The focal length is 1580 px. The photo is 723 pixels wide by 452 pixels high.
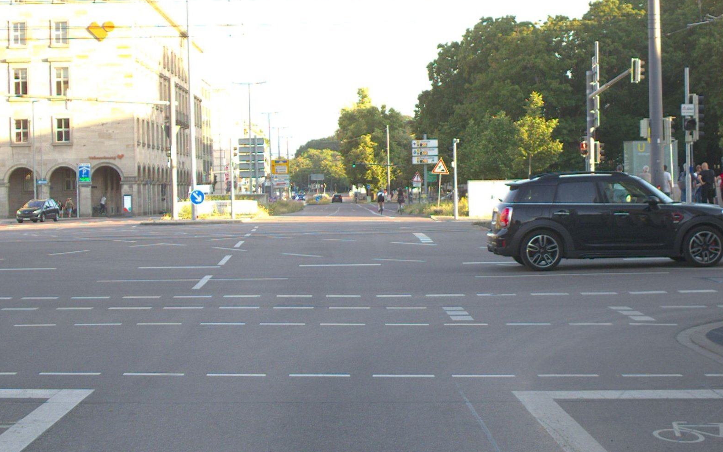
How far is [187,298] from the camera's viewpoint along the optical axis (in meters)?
21.5

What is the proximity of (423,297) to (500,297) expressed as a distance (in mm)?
1054

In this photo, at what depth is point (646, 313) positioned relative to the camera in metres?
19.2

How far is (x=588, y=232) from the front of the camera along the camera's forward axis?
25.9m

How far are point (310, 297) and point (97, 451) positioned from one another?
12.1 m

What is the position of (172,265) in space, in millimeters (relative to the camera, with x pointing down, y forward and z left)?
(718, 28809, 3464)

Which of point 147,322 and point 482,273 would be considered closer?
point 147,322

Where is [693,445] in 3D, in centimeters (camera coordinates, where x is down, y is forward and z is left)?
(135, 975, -205)

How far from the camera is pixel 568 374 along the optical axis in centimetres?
1358

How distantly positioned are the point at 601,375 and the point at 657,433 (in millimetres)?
3303

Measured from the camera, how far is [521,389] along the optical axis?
12.6 meters

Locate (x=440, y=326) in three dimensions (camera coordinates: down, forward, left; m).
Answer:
(1.11, 17.69, -0.88)

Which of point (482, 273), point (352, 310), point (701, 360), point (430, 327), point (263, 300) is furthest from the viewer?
point (482, 273)

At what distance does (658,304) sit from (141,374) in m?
9.16

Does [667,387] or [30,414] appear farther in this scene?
[667,387]

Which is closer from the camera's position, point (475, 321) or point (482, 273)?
point (475, 321)

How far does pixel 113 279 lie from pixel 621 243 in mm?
8237

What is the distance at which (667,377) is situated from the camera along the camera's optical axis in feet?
44.1

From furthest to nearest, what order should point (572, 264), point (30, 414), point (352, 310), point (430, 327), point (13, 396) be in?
point (572, 264), point (352, 310), point (430, 327), point (13, 396), point (30, 414)

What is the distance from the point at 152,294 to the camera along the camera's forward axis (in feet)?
73.4

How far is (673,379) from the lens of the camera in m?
13.2

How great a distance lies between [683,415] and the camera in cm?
1121

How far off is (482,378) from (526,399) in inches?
51.9
